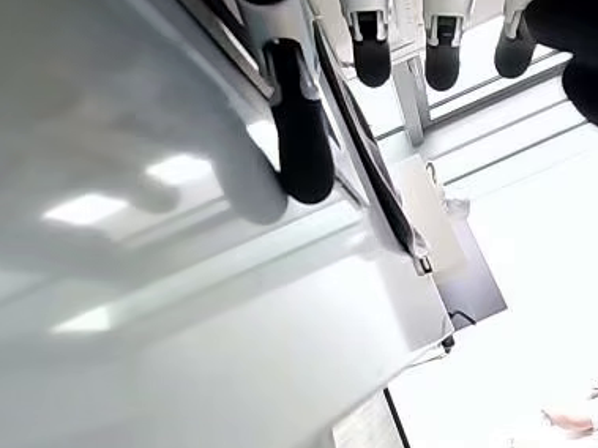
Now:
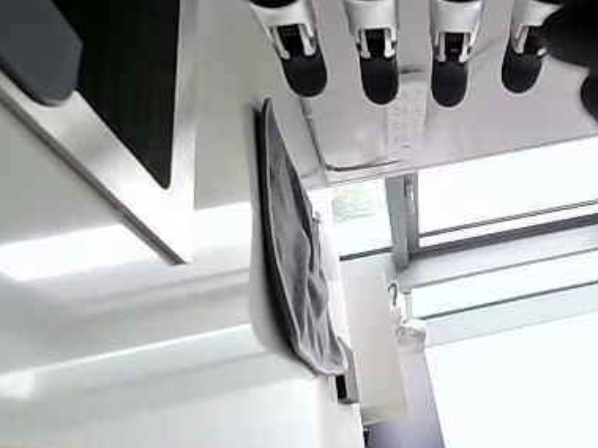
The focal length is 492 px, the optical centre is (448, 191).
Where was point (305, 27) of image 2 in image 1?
moved
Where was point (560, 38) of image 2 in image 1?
on the gripper
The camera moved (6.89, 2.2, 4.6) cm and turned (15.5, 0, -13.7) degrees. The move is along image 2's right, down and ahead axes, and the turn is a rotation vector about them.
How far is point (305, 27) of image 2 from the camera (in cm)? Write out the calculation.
In image 1: it moved, so can't triangulate
Depth ≈ 14.7 cm
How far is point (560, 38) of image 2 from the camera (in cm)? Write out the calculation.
In image 1: it moves with the camera, so can't triangulate
Depth ≈ 6.3 cm
